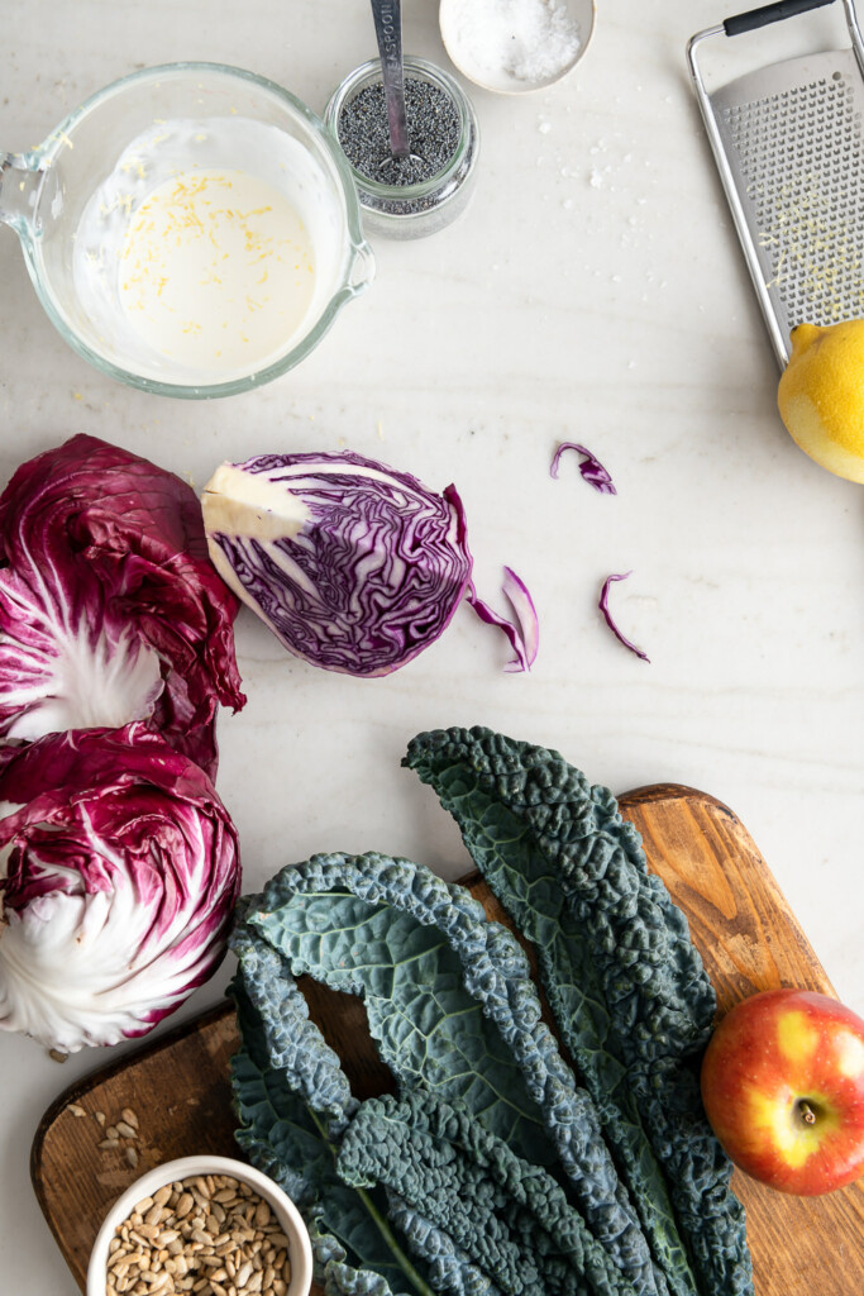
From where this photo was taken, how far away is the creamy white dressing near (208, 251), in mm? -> 638
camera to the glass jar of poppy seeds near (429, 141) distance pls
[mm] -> 650
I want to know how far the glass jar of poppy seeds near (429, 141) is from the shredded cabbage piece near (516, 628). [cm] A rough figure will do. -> 20
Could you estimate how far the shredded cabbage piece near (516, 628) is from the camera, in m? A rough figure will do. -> 0.66
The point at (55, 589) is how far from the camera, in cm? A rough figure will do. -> 62
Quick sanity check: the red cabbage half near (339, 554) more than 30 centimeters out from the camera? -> Yes.
